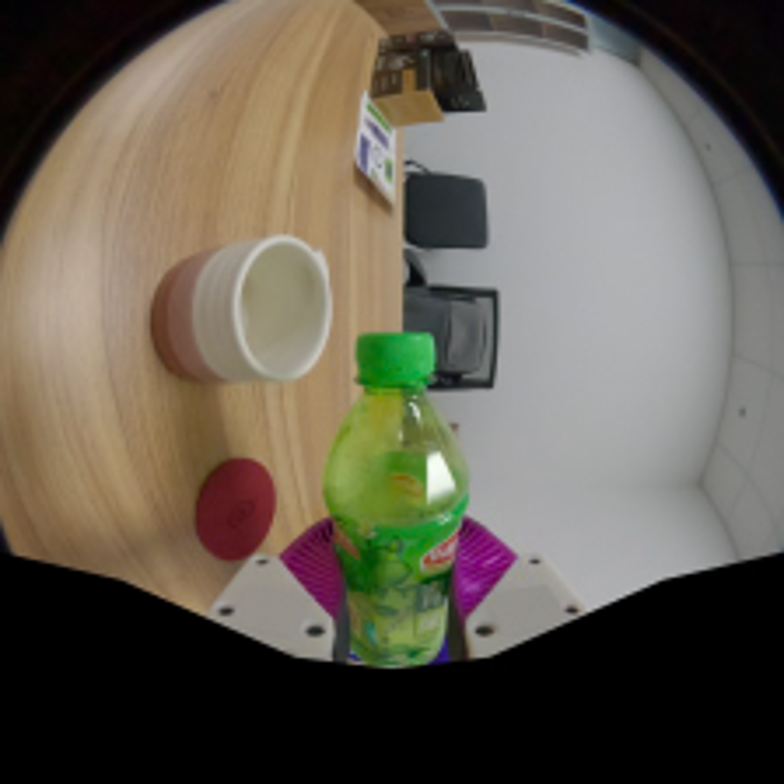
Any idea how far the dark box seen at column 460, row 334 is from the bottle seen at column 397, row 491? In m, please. 1.025m
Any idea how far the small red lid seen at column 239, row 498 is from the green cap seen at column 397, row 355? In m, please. 0.192m
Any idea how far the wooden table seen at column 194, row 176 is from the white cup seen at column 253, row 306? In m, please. 0.109m
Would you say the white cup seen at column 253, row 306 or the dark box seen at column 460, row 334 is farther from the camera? the dark box
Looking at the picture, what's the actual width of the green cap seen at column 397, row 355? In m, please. 0.017m
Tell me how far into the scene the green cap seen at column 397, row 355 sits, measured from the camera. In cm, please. 9.5cm
